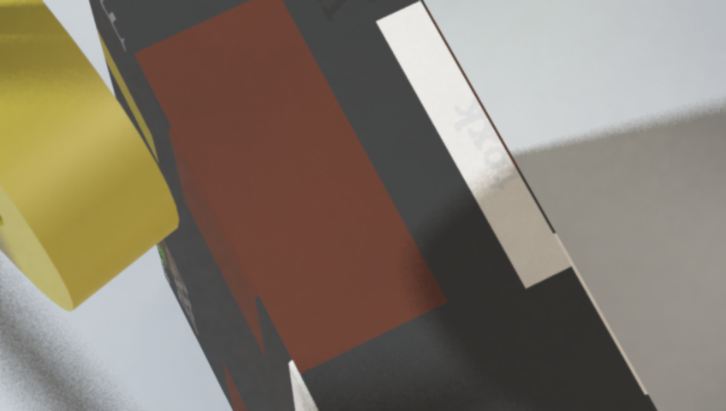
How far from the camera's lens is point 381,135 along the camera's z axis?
47.6 centimetres

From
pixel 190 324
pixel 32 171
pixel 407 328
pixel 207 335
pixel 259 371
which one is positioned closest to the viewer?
pixel 32 171

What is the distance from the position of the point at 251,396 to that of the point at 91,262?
26.8cm

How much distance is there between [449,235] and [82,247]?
6.28 inches

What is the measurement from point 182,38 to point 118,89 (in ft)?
0.220

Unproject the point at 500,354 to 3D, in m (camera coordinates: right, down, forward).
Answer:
(0.027, 0.029, 0.459)

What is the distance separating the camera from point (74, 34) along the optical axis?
2.355 ft

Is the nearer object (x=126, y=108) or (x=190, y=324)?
(x=126, y=108)

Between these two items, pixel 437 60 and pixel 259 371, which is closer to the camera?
pixel 437 60

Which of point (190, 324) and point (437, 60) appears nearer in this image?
point (437, 60)

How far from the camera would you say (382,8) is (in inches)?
19.13

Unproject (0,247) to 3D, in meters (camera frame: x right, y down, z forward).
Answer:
(-0.055, 0.006, 0.357)

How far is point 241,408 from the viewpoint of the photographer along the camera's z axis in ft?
2.092

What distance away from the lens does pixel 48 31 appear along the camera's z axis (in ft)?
1.007

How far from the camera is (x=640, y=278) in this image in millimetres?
688

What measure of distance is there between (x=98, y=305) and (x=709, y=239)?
17.9 cm

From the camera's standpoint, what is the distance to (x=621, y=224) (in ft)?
2.275

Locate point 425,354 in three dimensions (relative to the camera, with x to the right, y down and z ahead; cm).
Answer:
(1.2, 2.9, 45.9)

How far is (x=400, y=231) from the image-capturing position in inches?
18.44

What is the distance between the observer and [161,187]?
0.321 meters

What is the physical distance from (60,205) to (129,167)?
0.036 ft

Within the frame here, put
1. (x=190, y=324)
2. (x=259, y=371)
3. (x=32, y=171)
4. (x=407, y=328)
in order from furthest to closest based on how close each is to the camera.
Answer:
(x=190, y=324)
(x=259, y=371)
(x=407, y=328)
(x=32, y=171)
